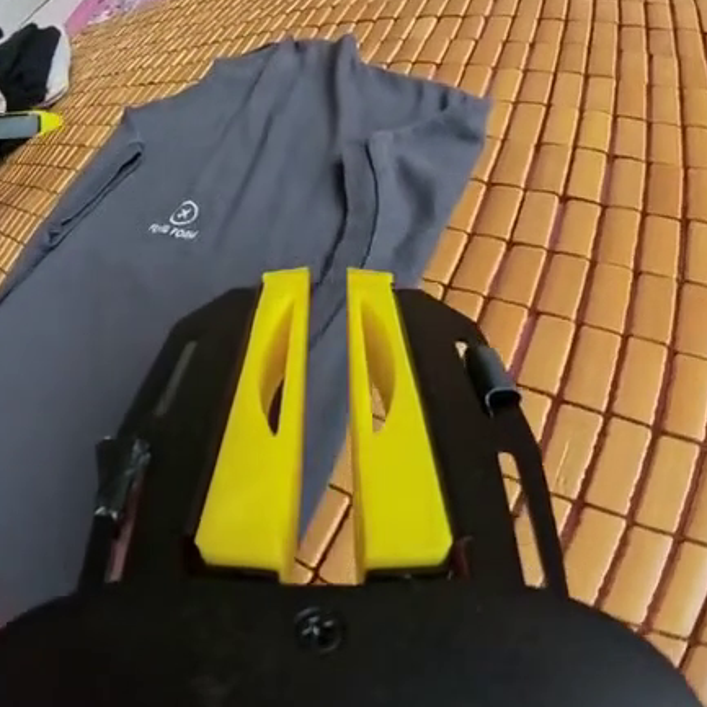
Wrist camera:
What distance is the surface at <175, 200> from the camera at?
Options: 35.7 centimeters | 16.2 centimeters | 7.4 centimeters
35.7 centimeters
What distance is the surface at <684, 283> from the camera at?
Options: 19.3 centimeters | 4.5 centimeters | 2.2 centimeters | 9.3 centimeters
19.3 centimeters
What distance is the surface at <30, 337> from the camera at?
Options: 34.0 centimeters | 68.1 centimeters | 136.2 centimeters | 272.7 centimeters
34.0 centimeters
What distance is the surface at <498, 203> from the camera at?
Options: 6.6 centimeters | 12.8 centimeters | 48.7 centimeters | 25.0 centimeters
25.0 centimeters
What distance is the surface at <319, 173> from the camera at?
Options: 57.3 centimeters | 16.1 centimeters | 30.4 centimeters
30.4 centimeters
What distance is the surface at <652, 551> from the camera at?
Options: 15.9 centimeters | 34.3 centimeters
15.9 centimeters
